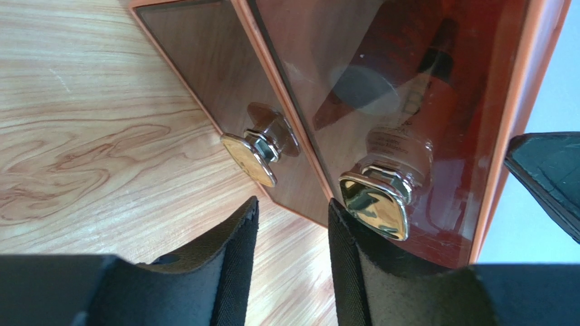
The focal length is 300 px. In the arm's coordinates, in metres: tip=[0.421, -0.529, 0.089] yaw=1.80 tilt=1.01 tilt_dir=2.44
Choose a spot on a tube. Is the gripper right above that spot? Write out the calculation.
Tube: at (408, 125)
Where the gripper would land: (210, 172)
Error right in the image ~ -0.013 m, ignoring height (the point only appears right of the landing spot because of the viewpoint)
Error up in the image ~ 0.050 m
Image right, in the arm's axes = (cos(yaw), sin(yaw)) = (cos(1.80), sin(1.80)) = (-0.227, 0.974)
Image up, in the arm's axes = (-sin(yaw), cos(yaw)) = (-0.974, -0.227)
Move = error right * image right + error up * image up = -0.013 * (-0.227, 0.974) + 0.050 * (-0.974, -0.227) = (-0.046, -0.024) m
New position = tip + move = (0.421, -0.529) + (-0.046, -0.024) = (0.375, -0.553) m
Distance to move = sqrt((-0.046)**2 + (-0.024)**2) = 0.052 m
Lined up (within 0.02 m)? 0.052 >= 0.02, so no
